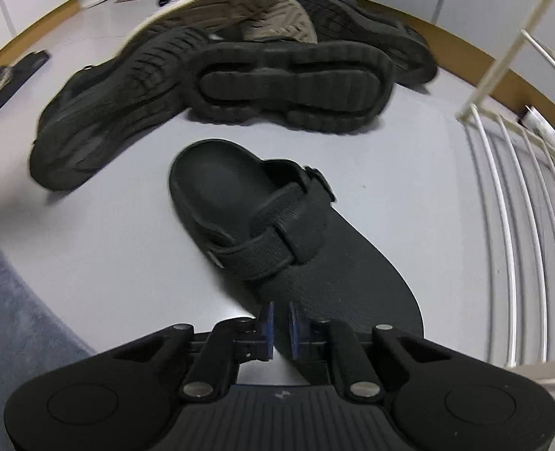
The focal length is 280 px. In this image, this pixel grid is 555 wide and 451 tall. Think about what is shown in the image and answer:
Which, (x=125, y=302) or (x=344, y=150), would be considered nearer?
(x=125, y=302)

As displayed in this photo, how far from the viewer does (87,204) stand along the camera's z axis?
27.5 centimetres

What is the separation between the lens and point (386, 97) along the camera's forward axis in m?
0.309

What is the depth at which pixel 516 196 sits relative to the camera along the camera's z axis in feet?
1.130

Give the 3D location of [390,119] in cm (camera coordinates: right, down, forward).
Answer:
(17.2, -16.5, 39.2)

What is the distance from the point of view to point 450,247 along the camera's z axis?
0.940 ft

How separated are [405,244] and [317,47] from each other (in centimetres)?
23.2

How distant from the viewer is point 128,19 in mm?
609

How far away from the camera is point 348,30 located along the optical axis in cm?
36.8

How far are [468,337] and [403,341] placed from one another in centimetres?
23.5

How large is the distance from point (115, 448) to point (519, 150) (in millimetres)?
629

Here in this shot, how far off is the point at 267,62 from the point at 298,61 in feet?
0.109

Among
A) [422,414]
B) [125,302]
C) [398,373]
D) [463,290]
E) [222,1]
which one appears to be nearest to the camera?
[422,414]

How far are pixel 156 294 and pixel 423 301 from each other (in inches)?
10.04

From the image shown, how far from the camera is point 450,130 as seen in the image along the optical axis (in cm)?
40.1

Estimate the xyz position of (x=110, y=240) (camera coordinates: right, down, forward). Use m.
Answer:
(-0.171, 0.013, 0.256)

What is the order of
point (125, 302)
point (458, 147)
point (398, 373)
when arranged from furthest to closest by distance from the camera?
point (458, 147), point (125, 302), point (398, 373)

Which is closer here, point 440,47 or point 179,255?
point 179,255

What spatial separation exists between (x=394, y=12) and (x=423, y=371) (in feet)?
1.997

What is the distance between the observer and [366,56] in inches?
10.37

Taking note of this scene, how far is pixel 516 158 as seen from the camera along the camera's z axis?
336 millimetres

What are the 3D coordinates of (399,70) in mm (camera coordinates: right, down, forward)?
(196, -255, 385)

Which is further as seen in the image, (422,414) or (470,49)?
(470,49)
